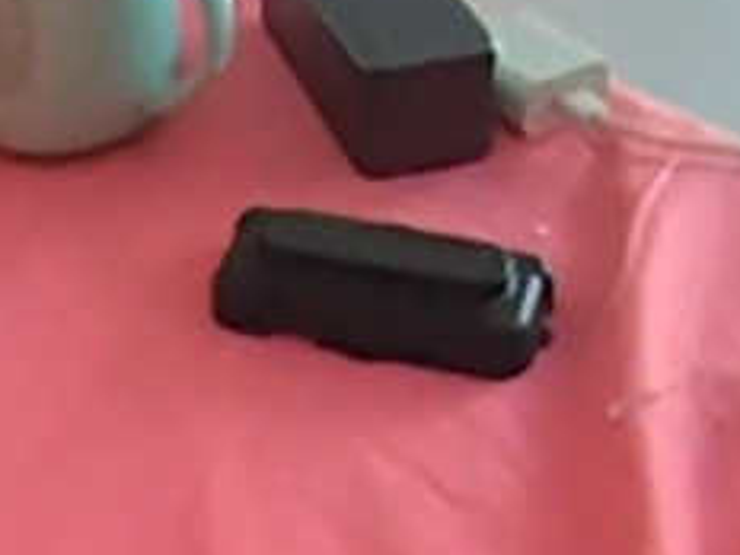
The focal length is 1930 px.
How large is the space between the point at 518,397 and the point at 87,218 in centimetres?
17.8

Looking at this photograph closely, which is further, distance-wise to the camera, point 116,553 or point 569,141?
point 569,141

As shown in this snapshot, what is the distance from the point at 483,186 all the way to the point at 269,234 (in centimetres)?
10.4

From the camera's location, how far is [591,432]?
576 mm

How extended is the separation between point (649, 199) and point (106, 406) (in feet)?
0.701

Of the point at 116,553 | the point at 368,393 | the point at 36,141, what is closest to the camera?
the point at 116,553

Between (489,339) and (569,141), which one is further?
(569,141)

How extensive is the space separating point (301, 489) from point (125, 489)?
0.052 m

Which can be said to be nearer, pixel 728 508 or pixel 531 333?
pixel 728 508

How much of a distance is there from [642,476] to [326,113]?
225mm

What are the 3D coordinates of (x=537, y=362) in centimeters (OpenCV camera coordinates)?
(5.4, 2.7, 62.3)

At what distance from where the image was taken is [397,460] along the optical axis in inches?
22.98

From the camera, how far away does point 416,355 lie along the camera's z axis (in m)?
0.623

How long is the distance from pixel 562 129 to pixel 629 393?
0.167 m

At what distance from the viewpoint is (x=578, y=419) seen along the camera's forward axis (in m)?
0.582

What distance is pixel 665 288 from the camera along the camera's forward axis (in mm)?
641

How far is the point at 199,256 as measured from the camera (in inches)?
26.17

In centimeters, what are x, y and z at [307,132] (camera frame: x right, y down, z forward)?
(-2.4, -5.5, 73.5)

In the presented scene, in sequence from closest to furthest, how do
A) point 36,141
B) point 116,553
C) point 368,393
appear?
point 116,553
point 368,393
point 36,141

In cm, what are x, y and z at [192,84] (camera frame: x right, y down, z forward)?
(-6.5, -7.1, 71.0)

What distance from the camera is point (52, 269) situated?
2.170 feet

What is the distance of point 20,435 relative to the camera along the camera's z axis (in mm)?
591

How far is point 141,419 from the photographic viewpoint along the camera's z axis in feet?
1.947
